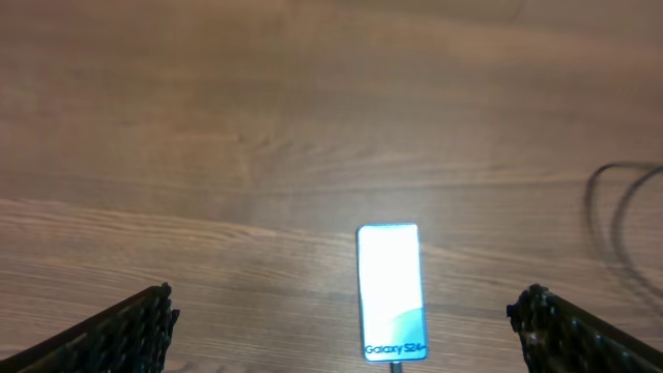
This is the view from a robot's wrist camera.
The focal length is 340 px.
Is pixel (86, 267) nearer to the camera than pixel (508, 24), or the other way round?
Pixel (86, 267), I think.
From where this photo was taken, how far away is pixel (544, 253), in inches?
Maybe 17.2 in.
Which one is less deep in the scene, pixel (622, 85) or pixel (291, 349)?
Going with pixel (291, 349).
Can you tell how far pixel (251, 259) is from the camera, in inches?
Looks like 16.3 in.
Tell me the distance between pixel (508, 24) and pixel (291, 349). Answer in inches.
Roughly 22.8 in in a straight line.
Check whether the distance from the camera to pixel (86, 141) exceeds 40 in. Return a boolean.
false
